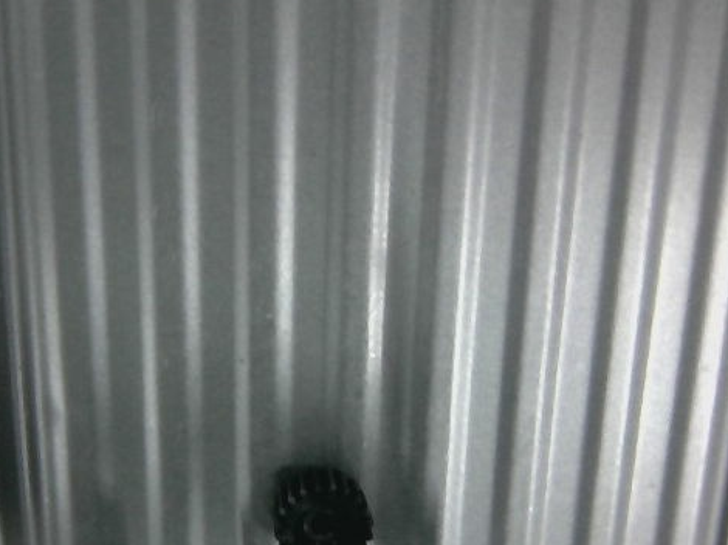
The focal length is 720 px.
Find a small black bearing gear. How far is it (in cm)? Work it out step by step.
Pixel: (324, 522)
Opposite edges: (274, 520), (372, 520)
Apparent size = 372 - 274 = 98 px
True size: about 2.2 cm
Depth = focal length * true size / apparent size = 720 * 2.2 / 98 = 16.2 cm
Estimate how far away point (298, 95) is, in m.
0.146
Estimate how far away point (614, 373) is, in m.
0.162
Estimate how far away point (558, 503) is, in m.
0.168
